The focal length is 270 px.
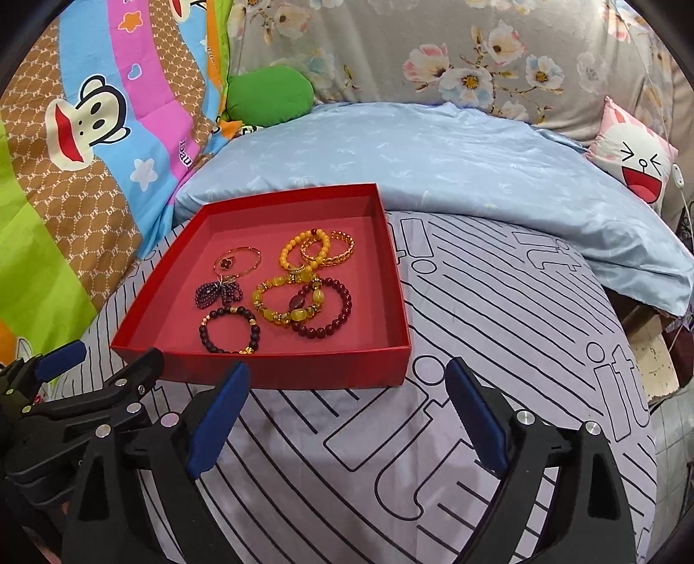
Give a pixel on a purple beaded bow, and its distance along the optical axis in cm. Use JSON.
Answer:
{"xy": [217, 293], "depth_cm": 25.9}

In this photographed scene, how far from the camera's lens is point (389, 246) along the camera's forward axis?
223 millimetres

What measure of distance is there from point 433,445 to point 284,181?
1.258ft

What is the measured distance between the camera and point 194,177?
46.2 cm

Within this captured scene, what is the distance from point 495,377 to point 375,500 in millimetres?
123

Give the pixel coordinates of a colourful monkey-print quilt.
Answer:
(65, 152)

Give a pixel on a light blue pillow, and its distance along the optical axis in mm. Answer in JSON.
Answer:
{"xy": [434, 161], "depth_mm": 416}

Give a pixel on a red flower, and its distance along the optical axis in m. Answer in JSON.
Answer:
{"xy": [225, 264], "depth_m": 0.296}

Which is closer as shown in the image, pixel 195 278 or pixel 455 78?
pixel 195 278

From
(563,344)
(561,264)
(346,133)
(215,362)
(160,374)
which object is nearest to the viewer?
(160,374)

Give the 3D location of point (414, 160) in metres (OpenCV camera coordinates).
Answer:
(0.115, -0.229, 0.419)

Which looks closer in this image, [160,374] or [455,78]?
[160,374]

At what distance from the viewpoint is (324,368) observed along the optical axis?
0.520 ft

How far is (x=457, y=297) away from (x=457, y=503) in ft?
0.577

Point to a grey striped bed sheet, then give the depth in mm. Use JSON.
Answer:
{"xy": [499, 339], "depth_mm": 200}

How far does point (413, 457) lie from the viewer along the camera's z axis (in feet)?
0.472

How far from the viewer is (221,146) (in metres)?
0.602

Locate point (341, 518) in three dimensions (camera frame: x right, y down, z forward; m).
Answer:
(-0.004, 0.137, 0.119)

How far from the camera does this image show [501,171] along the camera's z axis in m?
0.390

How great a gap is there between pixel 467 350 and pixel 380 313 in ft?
0.266

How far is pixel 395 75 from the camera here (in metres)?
0.773

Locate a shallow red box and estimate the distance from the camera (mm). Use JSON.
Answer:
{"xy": [377, 296], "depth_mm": 244}

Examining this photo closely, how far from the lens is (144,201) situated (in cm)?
34.6
